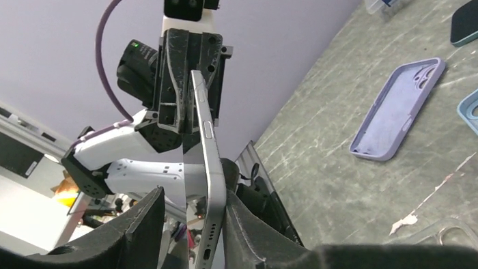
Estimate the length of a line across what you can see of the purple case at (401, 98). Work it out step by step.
True size ≈ 16.1 cm
Endpoints: (366, 158), (424, 60)
Apparent size = √((424 − 366)² + (158 − 60)²) = 114 px
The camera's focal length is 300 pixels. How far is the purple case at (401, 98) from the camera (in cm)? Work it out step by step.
Distance = focal length × true size ÷ apparent size = 300 × 16.1 ÷ 114 = 42.4 cm
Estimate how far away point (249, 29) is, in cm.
72.6
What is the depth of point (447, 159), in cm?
31.0
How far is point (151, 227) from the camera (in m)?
0.10
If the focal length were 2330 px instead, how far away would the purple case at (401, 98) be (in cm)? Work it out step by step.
Distance = focal length × true size ÷ apparent size = 2330 × 16.1 ÷ 114 = 329.1 cm
